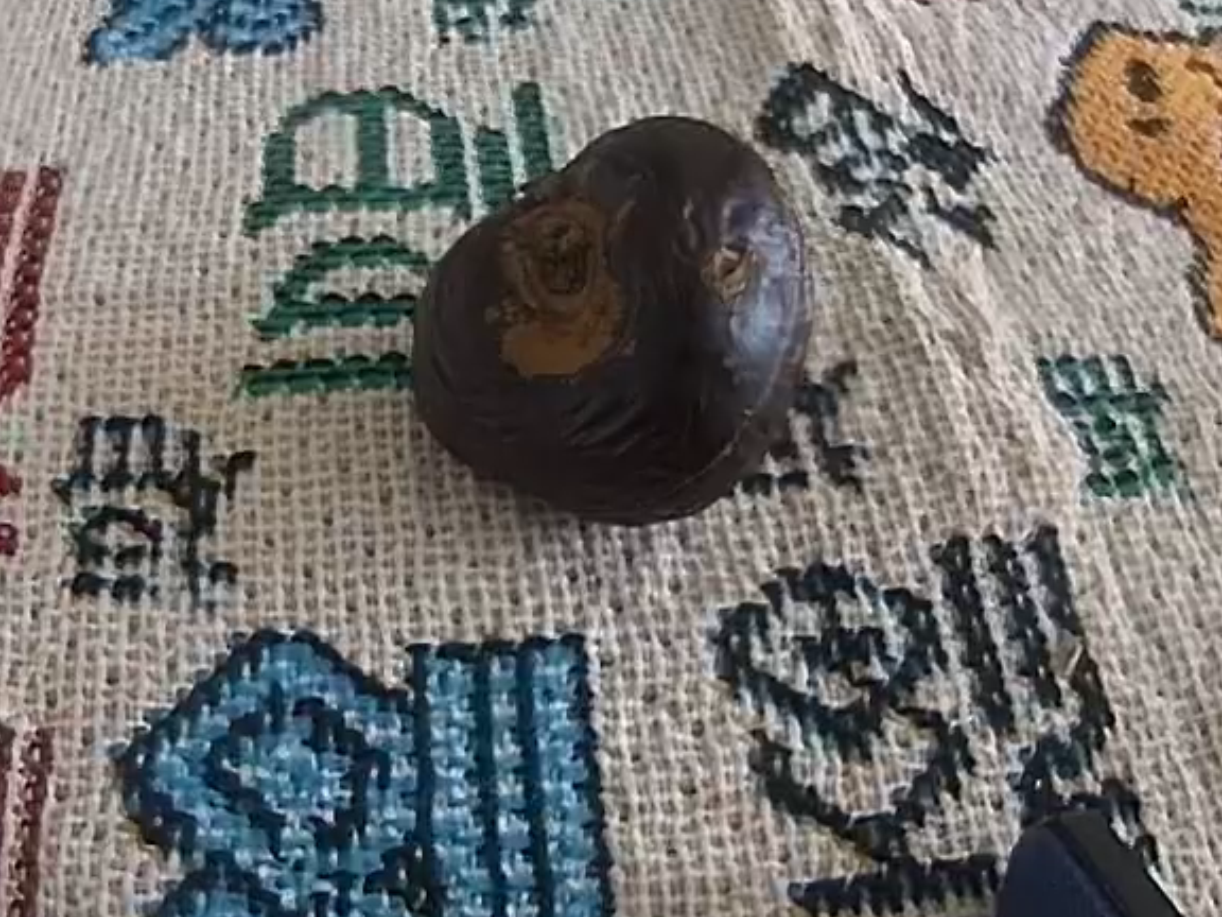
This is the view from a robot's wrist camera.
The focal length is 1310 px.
The span of the dark wrinkled fruit at (612,336) from edge to edge is 4.0 cm.
